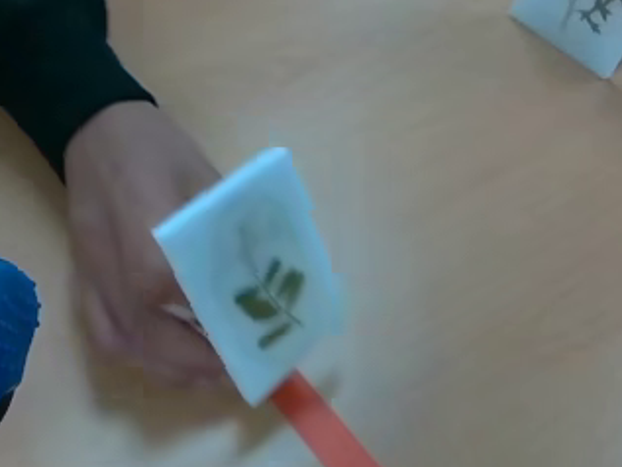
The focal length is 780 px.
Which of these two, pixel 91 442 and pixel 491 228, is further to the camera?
pixel 491 228

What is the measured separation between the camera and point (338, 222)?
0.407 meters

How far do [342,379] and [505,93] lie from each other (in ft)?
0.758

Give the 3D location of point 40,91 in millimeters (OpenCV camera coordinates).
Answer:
(-133, -70, 373)

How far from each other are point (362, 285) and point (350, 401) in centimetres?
6.4

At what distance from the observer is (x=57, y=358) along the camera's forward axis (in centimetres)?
34.0

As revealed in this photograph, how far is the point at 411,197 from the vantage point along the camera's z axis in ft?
1.388

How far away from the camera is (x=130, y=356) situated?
0.335 m

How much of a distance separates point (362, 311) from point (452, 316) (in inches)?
1.74

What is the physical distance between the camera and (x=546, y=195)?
0.435 meters

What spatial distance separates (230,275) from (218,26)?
258mm

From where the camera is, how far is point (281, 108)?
1.496 feet

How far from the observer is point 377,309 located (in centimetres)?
37.6

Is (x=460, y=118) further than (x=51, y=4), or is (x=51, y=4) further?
(x=460, y=118)

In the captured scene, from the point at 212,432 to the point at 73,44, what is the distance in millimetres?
200

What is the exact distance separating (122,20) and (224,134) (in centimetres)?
12.1

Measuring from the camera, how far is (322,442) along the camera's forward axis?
12.96 inches

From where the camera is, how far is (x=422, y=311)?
0.378 m

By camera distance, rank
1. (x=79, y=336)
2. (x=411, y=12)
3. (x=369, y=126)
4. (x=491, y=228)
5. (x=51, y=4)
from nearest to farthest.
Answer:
(x=79, y=336), (x=51, y=4), (x=491, y=228), (x=369, y=126), (x=411, y=12)

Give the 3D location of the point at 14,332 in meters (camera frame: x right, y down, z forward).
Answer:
(-0.041, 0.014, 0.105)

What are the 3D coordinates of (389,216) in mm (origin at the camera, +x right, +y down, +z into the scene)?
(41, -9, 413)

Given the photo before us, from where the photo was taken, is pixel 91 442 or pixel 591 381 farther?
pixel 591 381

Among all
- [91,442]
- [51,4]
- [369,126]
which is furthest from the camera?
[369,126]
